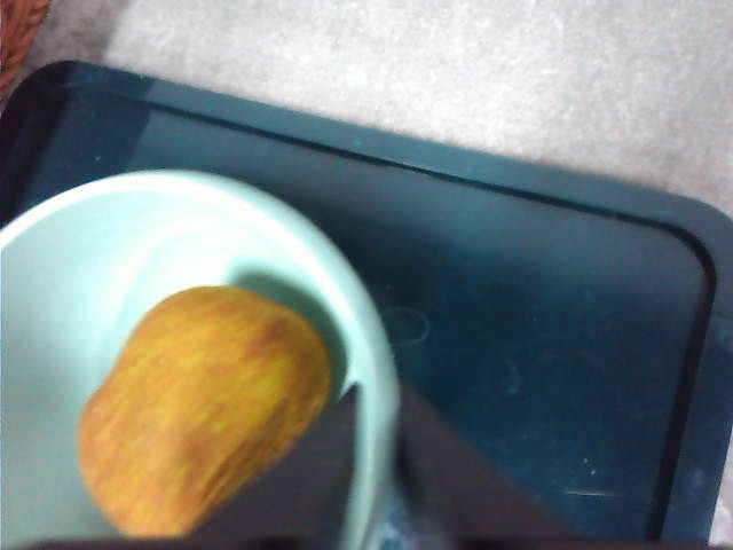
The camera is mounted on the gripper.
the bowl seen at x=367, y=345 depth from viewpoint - 106 mm
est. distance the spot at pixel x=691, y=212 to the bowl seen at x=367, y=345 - 112 mm
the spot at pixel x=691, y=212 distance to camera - 155 mm
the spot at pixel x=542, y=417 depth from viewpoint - 155 mm
